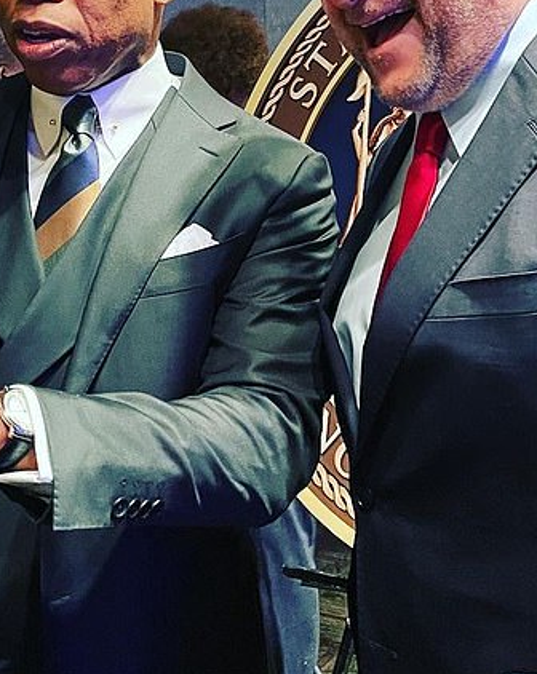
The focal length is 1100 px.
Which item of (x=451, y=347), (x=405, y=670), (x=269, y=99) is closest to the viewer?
(x=451, y=347)

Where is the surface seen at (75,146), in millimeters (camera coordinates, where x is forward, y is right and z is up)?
(1375, -240, 239)

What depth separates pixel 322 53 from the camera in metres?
2.24

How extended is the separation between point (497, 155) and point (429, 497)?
357 millimetres

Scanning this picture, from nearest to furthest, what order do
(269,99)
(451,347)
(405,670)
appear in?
1. (451,347)
2. (405,670)
3. (269,99)

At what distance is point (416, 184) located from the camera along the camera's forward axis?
124cm

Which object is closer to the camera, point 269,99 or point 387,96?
point 387,96

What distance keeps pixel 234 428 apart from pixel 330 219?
338 mm

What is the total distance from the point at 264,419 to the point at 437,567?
10.6 inches

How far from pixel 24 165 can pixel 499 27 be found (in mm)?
623

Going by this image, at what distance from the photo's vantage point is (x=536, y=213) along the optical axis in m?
1.03

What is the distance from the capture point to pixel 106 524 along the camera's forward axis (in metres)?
1.16

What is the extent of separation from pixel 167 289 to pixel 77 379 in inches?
5.8

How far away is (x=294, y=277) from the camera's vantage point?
4.52 feet

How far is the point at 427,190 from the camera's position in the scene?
4.03 feet

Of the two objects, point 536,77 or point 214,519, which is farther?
point 214,519

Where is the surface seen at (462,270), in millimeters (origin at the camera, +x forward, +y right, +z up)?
(1061, 188, 64)

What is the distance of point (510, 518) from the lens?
108cm

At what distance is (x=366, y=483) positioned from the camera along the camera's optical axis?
1220 mm

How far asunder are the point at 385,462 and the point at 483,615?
184mm

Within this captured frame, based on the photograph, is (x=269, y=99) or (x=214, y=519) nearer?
(x=214, y=519)

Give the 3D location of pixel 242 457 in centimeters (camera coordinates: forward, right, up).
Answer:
(126, -3, -14)

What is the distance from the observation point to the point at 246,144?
1.38m
